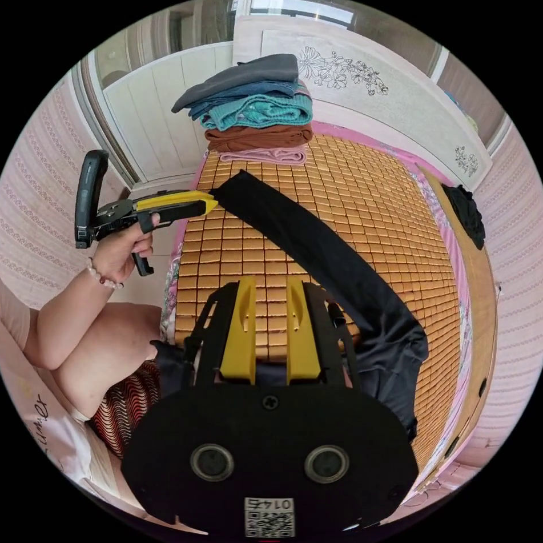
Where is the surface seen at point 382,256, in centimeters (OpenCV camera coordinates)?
(24.7, -3.6, 30.4)

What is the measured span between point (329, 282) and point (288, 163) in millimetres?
326

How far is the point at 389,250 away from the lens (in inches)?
12.21

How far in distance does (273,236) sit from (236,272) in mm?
98

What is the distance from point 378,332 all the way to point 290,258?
22.0 centimetres

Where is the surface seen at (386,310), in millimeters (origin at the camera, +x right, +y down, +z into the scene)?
(230, 76, 263)

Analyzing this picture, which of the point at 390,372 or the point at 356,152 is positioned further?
the point at 356,152

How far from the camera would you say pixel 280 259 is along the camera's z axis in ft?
0.947

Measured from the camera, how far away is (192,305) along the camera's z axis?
0.250 m

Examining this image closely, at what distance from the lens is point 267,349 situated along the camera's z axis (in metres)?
0.241

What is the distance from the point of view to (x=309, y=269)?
0.284 meters

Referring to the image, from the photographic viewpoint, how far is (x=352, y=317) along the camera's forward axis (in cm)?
26.3

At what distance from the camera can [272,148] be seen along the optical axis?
0.345 m

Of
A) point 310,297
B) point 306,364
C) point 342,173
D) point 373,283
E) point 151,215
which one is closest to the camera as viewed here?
point 306,364

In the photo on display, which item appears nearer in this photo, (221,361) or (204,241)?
(221,361)

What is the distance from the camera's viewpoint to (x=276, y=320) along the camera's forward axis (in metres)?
0.256

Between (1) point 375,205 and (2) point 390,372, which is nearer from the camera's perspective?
(2) point 390,372

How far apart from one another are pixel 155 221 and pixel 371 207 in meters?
0.458

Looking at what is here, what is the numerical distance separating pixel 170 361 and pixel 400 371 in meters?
0.460

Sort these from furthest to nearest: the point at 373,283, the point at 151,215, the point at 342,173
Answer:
the point at 342,173, the point at 373,283, the point at 151,215

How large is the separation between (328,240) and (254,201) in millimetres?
174

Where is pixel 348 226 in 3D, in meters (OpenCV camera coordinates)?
(0.167, -0.098, 0.320)

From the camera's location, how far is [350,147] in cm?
43.2
